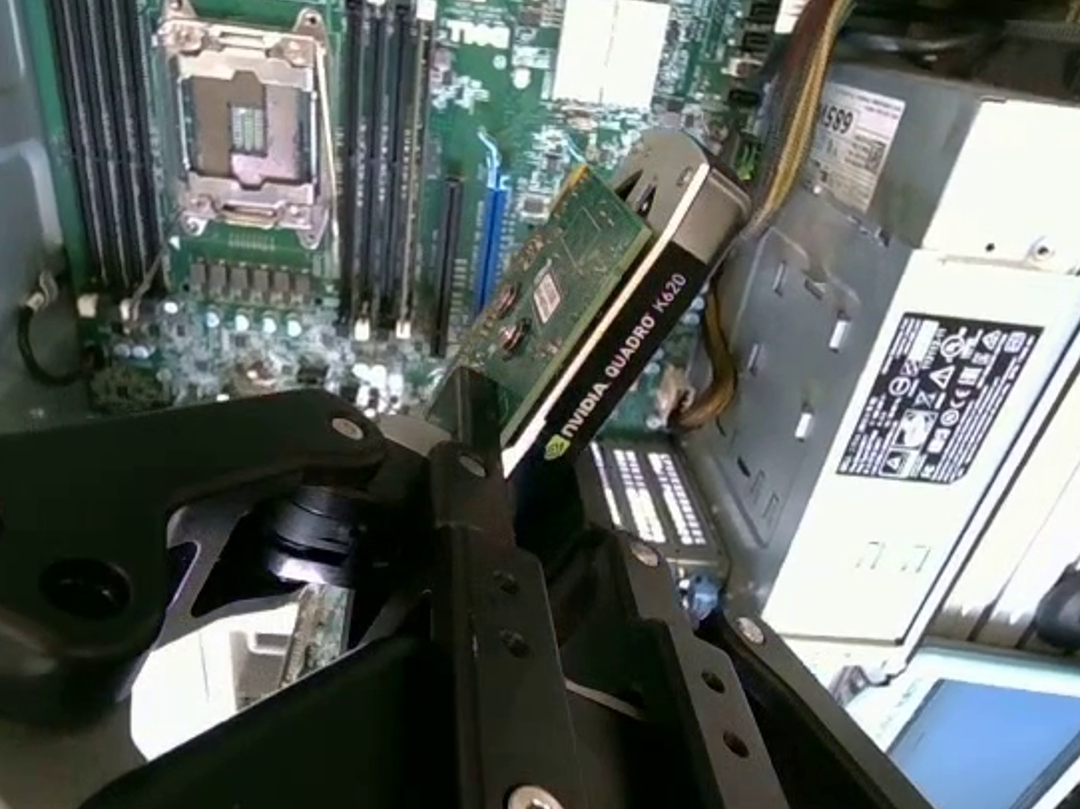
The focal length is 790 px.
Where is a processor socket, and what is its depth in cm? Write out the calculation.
Pixel: (252, 96)
Edges: (174, 124), (327, 115)
Apparent size = √((327 - 174)² + (124 - 115)²) = 153 px
Real size ≈ 7.0 cm
Depth = focal length · real size / apparent size = 790 · 7.0 / 153 = 36.1 cm
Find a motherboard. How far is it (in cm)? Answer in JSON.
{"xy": [305, 176], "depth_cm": 36.7}
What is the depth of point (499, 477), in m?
0.119
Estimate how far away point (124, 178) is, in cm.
36.7
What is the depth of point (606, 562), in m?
0.121
